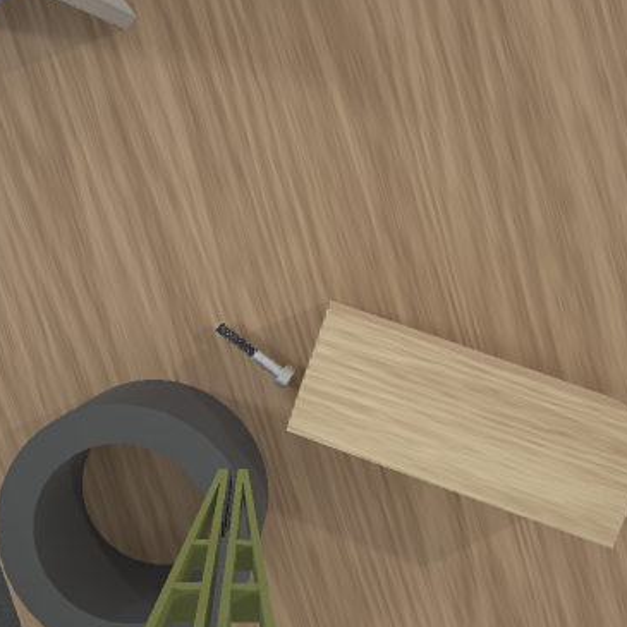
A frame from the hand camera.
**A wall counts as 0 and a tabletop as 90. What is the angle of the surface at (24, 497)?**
90 deg

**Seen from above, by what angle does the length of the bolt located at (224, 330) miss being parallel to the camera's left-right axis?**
37 deg

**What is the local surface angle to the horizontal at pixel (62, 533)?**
90 deg

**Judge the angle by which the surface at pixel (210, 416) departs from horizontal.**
90 deg

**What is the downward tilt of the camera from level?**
84 deg

